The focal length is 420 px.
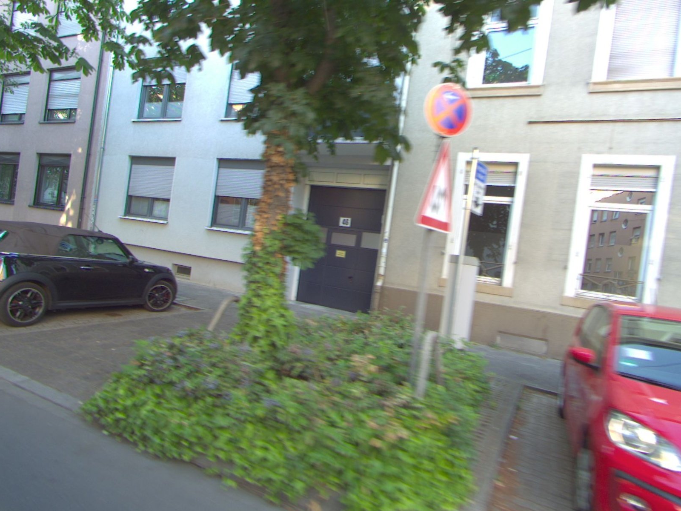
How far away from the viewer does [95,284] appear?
7.10 metres

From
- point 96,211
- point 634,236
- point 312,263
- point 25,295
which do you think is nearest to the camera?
point 312,263

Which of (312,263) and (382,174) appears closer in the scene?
(312,263)

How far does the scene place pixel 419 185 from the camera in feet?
30.7

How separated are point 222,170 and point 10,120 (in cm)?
1228

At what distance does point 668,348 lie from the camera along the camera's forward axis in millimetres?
4488

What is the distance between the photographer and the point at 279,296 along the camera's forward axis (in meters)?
3.91

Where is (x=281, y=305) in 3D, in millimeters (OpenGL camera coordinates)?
(-549, -449, -3965)

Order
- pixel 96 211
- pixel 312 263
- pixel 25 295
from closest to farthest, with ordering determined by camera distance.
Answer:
pixel 312 263 < pixel 25 295 < pixel 96 211

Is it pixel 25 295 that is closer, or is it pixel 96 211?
pixel 25 295

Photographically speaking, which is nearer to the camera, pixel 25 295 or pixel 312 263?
pixel 312 263

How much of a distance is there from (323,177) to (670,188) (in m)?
7.30

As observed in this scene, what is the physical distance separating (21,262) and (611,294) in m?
9.73

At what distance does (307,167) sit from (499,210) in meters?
12.4

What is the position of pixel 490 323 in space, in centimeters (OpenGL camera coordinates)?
(306, -133, -841)

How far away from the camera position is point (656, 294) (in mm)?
7243

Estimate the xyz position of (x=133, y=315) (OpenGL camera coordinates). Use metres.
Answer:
(-3.80, -1.06, -7.83)

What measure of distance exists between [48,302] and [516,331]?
807 centimetres

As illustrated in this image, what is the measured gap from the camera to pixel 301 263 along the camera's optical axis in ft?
12.7

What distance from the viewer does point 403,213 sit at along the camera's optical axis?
9507mm

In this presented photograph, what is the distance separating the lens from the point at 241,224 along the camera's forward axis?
11.6 m

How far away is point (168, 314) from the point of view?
8.31m

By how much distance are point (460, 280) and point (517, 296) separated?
2850mm
